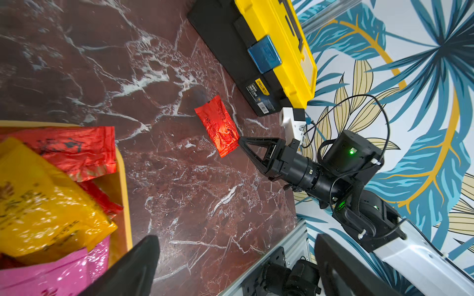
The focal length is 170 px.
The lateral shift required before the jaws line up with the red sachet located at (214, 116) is 4 cm to the left.
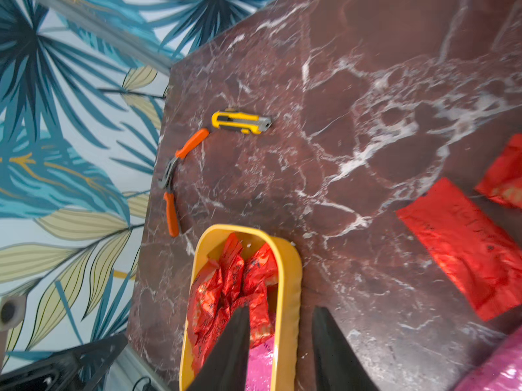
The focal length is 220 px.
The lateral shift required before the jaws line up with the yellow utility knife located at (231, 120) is 9 cm to the left.
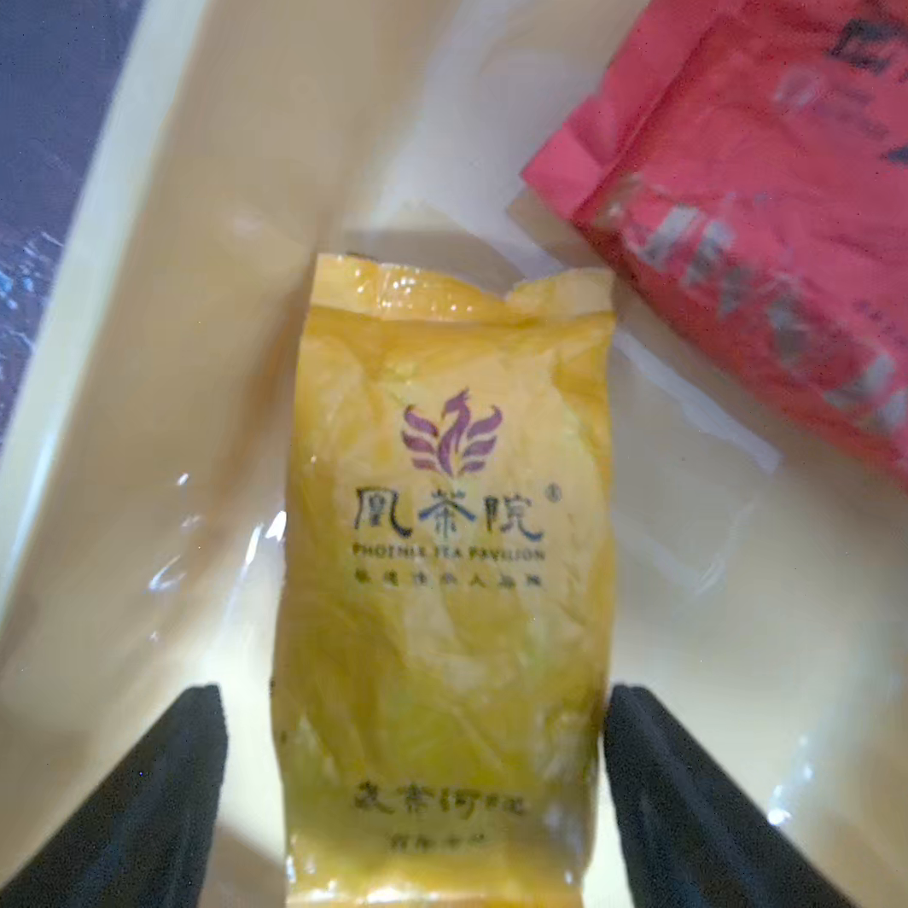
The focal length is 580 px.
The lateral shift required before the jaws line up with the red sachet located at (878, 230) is 7 cm to the right.
